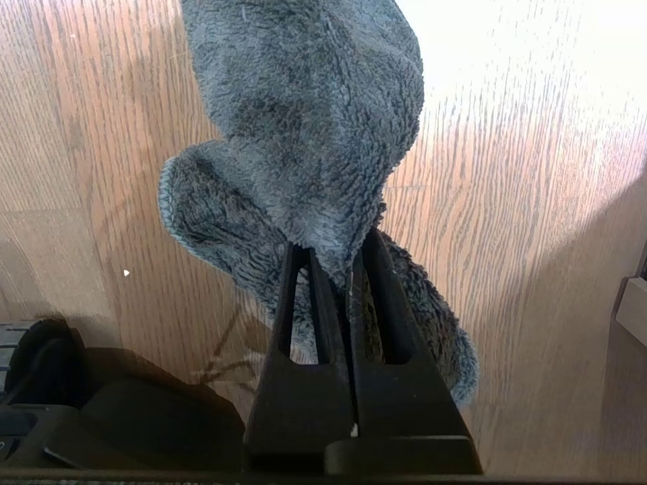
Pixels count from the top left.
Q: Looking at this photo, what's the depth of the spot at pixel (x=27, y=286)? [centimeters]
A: 49.4 cm.
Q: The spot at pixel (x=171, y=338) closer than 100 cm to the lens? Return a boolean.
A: True
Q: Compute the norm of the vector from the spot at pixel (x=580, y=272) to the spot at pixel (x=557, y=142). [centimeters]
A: 16.5 cm.
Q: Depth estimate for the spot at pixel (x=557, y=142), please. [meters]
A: 0.459 m.
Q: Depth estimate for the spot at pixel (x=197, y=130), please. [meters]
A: 0.432 m.
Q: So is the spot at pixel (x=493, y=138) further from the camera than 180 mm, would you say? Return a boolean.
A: True
